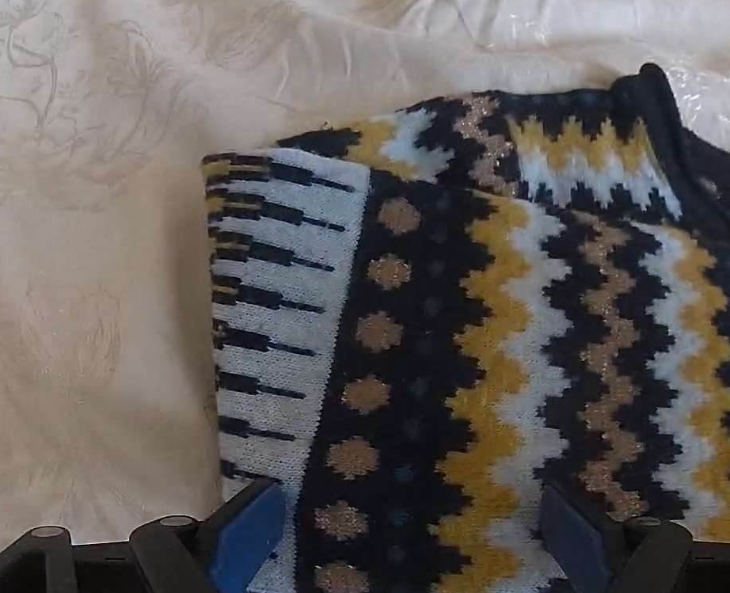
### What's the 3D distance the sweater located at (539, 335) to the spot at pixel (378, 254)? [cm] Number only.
5.1

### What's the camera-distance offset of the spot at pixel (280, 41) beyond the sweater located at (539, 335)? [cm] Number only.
7.8

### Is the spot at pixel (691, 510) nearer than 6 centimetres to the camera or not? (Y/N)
N

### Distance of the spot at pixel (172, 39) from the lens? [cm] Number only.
25.1

